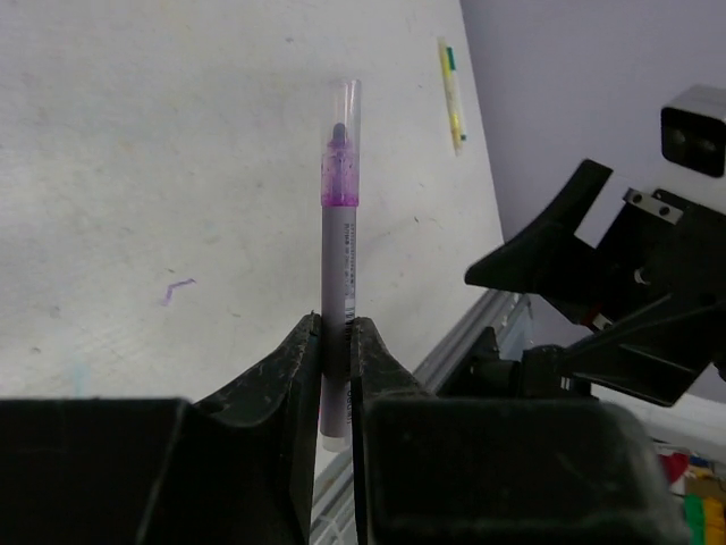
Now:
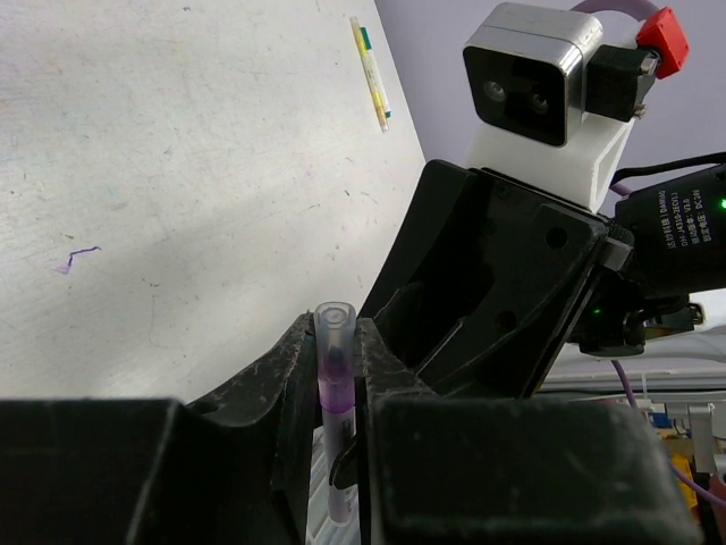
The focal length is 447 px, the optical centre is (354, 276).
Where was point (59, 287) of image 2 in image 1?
[158, 319]
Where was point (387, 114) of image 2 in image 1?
[462, 137]
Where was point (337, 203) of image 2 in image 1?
[406, 231]
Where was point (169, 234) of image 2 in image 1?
[254, 266]
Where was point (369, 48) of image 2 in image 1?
[453, 68]
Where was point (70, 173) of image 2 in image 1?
[176, 209]
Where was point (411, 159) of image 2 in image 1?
[480, 182]
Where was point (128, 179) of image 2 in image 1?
[224, 214]
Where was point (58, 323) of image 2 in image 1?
[155, 352]
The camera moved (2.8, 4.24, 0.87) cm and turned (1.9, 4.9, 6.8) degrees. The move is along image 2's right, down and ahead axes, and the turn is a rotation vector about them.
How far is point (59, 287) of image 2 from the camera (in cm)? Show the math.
Same point in image 1: (158, 319)
Lens distortion: small
Without the rotation = (158, 319) rotated by (-1.9, -4.9, -6.8) degrees = (117, 363)
Parallax in y = 363 - 287 = 76 px
Pixels from centre = 363 - 276 = 87 px
Depth = (focal length * move down - pixels from centre * move ahead) / parallax = (447 * 4.24 - 87 * 0.87) / 76 = (1895.28 - 75.69) / 76 = 1819.59 / 76 = 23.9 cm
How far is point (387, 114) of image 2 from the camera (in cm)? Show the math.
Same point in image 1: (462, 137)
Lens distortion: small
Without the rotation = (462, 137) rotated by (-1.9, -4.9, -6.8) degrees = (406, 146)
Parallax in y = 146 - 114 = 32 px
Pixels from centre = 146 - 276 = -130 px
Depth = (focal length * move down - pixels from centre * move ahead) / parallax = (447 * 4.24 - (-130) * 0.87) / 32 = (1895.28 - (-113.1)) / 32 = 2008.38 / 32 = 62.8 cm
